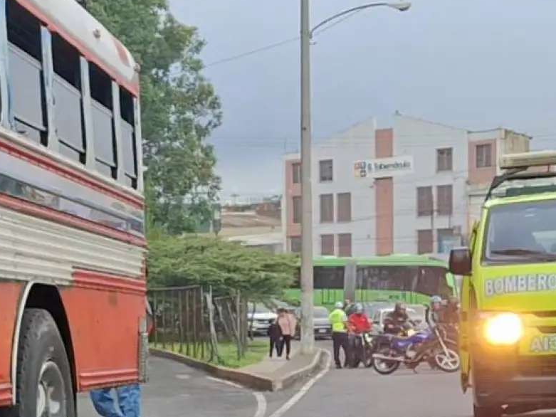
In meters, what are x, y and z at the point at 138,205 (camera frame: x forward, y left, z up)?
(10.15, 1.10, 0.03)

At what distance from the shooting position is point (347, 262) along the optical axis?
193 ft

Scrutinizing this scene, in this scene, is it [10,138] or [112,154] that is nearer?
[10,138]

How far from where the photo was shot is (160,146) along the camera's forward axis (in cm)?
4571

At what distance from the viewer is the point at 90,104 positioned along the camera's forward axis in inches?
348

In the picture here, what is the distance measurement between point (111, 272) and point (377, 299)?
48.6 meters

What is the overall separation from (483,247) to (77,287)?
167 inches

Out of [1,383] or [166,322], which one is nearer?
[1,383]

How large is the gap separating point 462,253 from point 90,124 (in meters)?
3.79

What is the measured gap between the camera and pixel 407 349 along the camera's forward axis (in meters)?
26.2

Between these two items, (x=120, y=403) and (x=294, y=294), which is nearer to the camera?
(x=120, y=403)

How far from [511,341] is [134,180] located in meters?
3.31

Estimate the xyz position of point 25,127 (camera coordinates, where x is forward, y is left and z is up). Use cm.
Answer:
(724, 142, 46)

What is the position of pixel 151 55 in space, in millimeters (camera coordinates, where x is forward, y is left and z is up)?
(44332, 4357, 5274)

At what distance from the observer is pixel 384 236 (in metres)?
80.1

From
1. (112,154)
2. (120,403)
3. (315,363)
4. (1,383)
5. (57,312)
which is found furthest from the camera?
(315,363)

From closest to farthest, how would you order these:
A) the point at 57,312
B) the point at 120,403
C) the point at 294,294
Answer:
the point at 57,312 < the point at 120,403 < the point at 294,294

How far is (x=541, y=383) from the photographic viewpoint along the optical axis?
1040 cm

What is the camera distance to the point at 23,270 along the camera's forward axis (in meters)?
6.92

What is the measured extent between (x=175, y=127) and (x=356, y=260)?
15642 mm

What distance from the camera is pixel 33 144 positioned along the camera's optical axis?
7.26 metres

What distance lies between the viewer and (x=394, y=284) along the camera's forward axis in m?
57.1

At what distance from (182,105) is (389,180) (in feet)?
114
